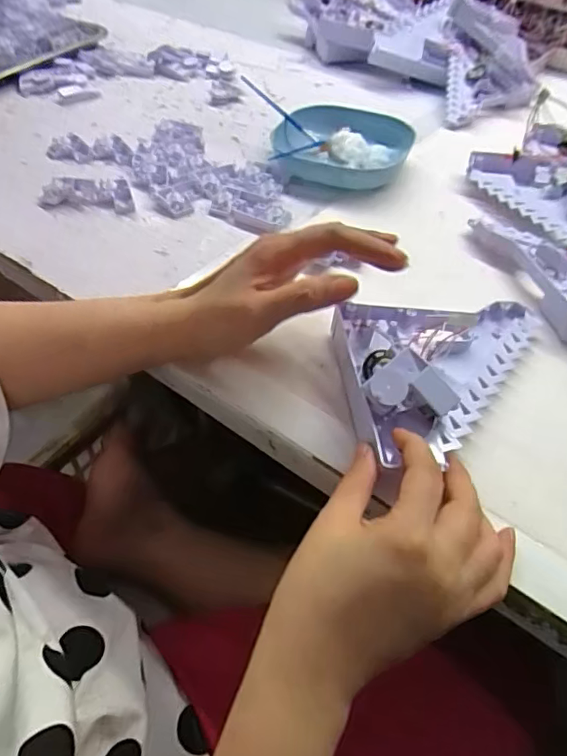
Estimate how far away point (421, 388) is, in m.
0.32
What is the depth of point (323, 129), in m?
0.55
